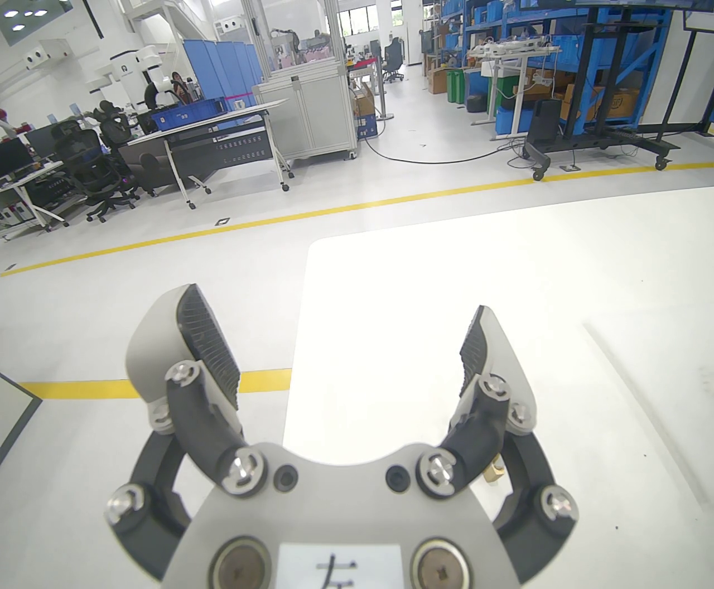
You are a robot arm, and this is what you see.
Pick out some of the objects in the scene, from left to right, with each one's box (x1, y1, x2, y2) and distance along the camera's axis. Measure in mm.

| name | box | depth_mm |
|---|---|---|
| black office chair | [52, 125, 139, 223] | 3005 |
| blue plastic bin | [151, 98, 229, 131] | 2340 |
| white metal cabinet | [253, 60, 357, 159] | 2823 |
| white folding table | [283, 188, 714, 589] | 362 |
| cardboard box | [353, 86, 375, 117] | 3279 |
| black office chair | [383, 37, 404, 83] | 5933 |
| cardboard box | [428, 69, 447, 94] | 4967 |
| blue plastic bin | [444, 33, 460, 49] | 5013 |
| blue plastic bin | [495, 107, 533, 135] | 2614 |
| black rolling stand | [523, 7, 679, 181] | 1973 |
| blue plastic bin | [529, 33, 638, 68] | 1927 |
| cardboard box | [561, 84, 639, 122] | 2089 |

